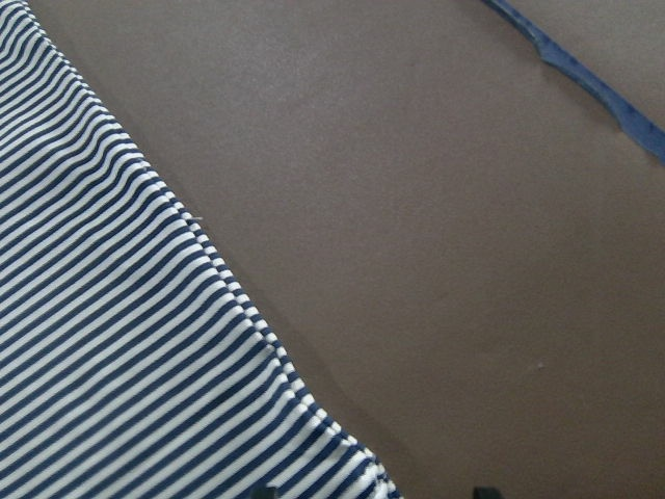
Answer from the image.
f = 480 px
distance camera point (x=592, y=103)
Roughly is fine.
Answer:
0.19 meters or so.
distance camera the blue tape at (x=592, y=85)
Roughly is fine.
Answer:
0.19 meters or so.
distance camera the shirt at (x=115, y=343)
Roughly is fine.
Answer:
0.19 meters or so.
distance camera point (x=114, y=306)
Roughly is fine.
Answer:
0.19 meters or so.
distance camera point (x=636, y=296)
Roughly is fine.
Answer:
0.16 meters or so.
